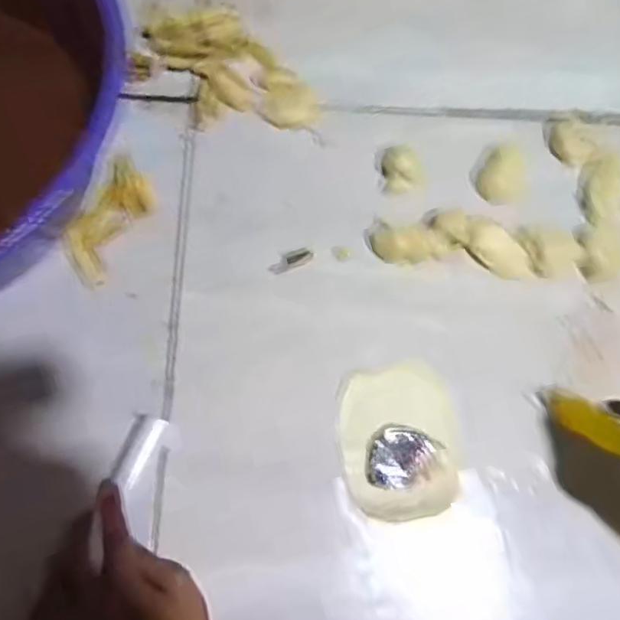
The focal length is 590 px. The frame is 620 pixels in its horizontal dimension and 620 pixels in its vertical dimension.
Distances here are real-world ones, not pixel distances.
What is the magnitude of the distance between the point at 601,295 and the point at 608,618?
0.899 feet

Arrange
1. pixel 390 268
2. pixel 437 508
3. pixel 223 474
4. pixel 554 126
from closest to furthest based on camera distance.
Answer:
pixel 223 474, pixel 437 508, pixel 390 268, pixel 554 126

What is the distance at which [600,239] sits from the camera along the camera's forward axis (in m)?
0.586

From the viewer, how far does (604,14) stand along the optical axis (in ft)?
2.253

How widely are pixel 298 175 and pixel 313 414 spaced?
242 millimetres

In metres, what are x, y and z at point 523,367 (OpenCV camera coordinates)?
(0.191, 0.050, 0.546)

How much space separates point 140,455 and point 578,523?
0.368 meters

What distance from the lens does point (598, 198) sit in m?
0.606

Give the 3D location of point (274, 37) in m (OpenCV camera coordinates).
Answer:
(-0.040, -0.297, 0.624)

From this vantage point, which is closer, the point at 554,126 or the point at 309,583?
the point at 309,583

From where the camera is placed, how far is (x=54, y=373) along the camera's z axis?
51.9 cm

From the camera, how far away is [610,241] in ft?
1.928

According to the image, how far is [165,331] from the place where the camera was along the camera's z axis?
52.9 cm

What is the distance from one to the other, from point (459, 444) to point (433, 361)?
0.242 feet

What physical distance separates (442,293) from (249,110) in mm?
274

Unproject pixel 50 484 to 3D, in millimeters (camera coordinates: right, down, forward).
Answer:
(-219, 146, 497)

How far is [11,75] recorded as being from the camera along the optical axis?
67.2 centimetres

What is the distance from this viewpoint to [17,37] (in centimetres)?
65.2

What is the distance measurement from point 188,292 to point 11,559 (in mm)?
256

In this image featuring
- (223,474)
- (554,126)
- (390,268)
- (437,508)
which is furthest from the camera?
(554,126)

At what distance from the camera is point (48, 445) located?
50.8 centimetres

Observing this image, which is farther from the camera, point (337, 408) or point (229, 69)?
point (229, 69)

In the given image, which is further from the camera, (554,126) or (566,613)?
(554,126)
